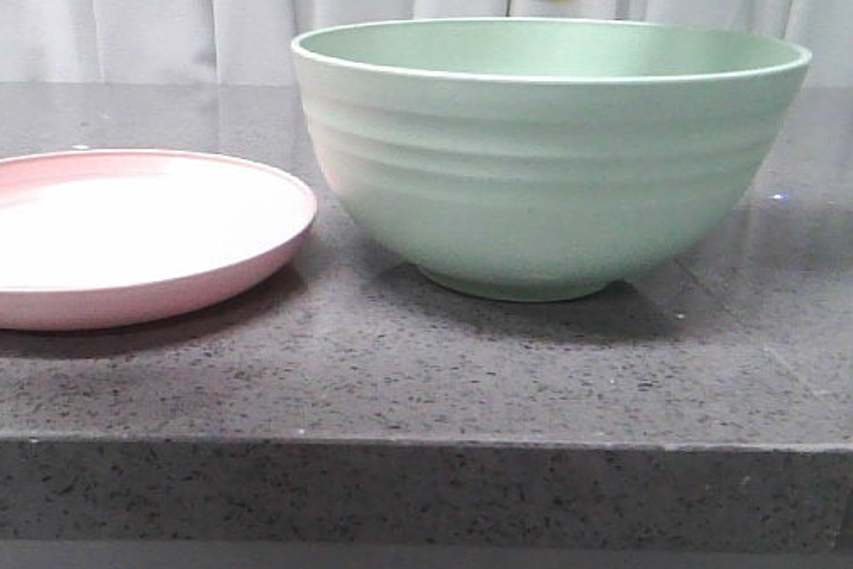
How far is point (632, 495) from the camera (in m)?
0.255
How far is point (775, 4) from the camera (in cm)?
82.6
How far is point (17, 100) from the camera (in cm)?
85.5
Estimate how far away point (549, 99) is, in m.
0.254
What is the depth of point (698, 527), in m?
0.259
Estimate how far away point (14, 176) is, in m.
0.438
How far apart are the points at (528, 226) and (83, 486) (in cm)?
16.8
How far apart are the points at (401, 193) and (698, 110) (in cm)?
9.7
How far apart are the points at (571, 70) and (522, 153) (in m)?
0.189
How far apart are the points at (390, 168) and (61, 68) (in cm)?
66.0
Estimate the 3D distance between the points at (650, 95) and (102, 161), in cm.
29.8
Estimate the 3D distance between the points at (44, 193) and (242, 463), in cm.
25.1
